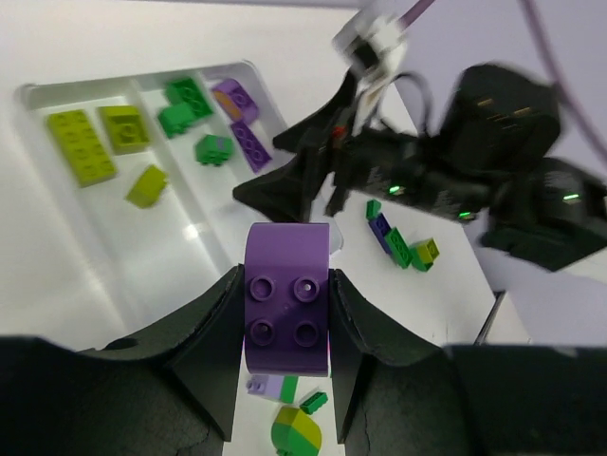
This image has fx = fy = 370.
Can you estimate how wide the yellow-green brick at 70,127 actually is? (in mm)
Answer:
Approximately 33 millimetres
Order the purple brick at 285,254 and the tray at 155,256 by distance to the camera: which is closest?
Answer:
The purple brick
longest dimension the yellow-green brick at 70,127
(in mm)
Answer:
Approximately 65 millimetres
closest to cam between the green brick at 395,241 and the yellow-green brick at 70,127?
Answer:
The yellow-green brick
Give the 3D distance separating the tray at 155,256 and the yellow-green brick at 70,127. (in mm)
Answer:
Approximately 136 millimetres
